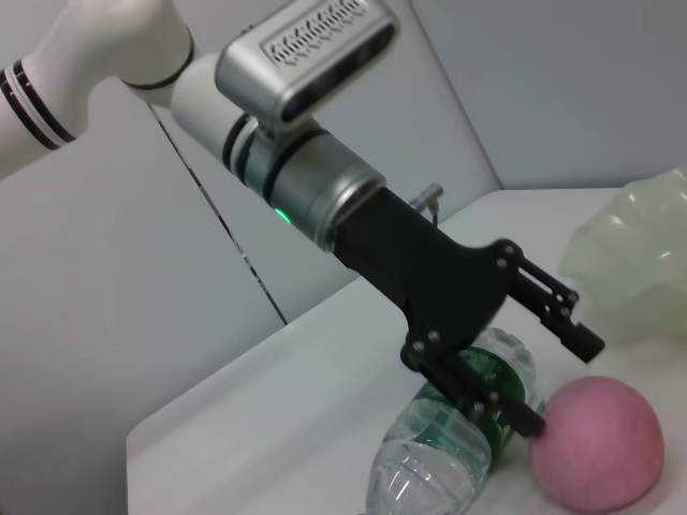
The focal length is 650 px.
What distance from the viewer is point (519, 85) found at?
2.526 feet

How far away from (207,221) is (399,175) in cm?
27.1

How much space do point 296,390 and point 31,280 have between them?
351 mm

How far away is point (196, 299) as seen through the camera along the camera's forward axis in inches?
33.23

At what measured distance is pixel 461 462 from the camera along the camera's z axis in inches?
14.40

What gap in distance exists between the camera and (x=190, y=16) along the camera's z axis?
2.593 ft

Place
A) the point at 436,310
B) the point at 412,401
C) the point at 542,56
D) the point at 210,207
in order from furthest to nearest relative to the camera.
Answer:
the point at 210,207
the point at 542,56
the point at 412,401
the point at 436,310

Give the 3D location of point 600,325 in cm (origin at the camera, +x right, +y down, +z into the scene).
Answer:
(18.5, 4.9, 48.5)

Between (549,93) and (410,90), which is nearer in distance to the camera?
(549,93)

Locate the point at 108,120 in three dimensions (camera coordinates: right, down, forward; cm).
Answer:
(-28.8, -16.5, 78.1)

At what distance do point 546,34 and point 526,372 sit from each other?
1.354ft

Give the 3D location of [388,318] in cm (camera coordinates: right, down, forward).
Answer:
(4.1, 6.5, 71.0)

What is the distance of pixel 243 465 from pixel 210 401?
18.9cm

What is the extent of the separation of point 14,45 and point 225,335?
422 mm

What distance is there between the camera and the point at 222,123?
1.255 ft

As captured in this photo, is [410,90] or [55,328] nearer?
[55,328]

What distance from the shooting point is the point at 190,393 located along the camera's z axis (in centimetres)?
81.0

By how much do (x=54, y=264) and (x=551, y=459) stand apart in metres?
0.639

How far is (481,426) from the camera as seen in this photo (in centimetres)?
37.9

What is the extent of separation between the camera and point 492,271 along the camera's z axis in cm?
34.3

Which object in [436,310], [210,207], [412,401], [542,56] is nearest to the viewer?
[436,310]

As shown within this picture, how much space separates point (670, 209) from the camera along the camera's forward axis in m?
0.516

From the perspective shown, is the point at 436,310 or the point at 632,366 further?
the point at 632,366
